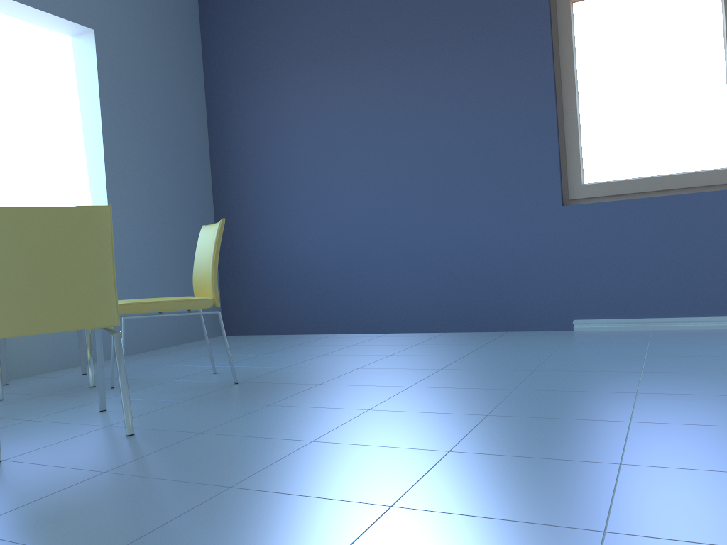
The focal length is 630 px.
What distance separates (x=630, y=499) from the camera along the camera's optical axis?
1.17m

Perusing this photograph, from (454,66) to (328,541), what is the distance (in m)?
3.28

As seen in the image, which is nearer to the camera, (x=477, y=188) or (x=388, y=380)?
(x=388, y=380)

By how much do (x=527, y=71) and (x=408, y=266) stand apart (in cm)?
135

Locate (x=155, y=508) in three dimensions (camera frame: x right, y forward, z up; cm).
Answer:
(-43, 129, -49)

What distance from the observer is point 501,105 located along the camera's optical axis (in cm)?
370

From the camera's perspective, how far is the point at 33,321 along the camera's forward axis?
5.88 ft

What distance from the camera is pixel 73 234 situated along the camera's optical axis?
5.99ft

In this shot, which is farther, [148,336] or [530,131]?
[148,336]

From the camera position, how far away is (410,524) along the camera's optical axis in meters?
1.13

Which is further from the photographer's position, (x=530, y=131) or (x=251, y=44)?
(x=251, y=44)

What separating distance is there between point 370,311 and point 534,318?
1.06 m

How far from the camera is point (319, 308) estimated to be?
431cm

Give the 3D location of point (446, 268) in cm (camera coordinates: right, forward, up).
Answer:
(51, 389, 2)

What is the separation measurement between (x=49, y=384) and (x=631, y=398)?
2552mm

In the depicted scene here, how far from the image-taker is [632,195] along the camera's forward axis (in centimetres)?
347

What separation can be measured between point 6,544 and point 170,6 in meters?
4.04

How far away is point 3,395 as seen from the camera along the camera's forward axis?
9.08ft

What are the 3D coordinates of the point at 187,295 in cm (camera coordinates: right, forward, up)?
(-122, 437, -16)

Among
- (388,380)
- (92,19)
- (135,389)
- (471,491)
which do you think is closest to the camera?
(471,491)

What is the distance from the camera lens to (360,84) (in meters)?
4.09

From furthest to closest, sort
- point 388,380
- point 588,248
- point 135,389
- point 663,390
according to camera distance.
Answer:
point 588,248
point 135,389
point 388,380
point 663,390

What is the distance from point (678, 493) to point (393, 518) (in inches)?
21.2
